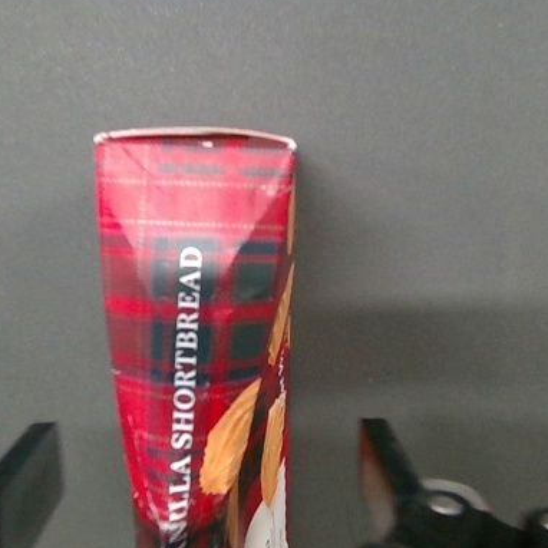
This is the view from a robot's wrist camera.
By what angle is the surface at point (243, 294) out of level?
roughly 29°
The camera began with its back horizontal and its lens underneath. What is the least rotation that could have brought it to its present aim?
roughly 11°
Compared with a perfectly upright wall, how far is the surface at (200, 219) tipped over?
roughly 71°
